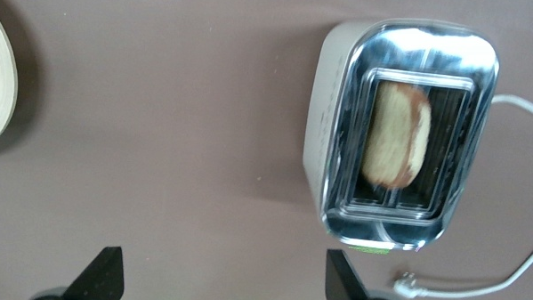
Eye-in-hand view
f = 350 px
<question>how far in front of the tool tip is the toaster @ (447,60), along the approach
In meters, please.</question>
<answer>0.176 m.</answer>
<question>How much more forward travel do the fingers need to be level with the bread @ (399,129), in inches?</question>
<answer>6.7 in.</answer>
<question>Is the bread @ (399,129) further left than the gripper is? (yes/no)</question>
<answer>No.</answer>
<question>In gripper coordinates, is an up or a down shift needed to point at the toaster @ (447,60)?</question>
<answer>Up.</answer>
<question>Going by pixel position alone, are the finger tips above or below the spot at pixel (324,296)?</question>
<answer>Above.</answer>
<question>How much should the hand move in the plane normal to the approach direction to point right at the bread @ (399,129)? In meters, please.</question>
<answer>0.156 m right, 0.042 m up.</answer>
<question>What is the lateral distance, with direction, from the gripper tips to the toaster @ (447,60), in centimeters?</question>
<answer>20.1 cm right.</answer>
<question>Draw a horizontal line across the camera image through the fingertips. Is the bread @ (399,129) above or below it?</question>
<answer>Above.</answer>
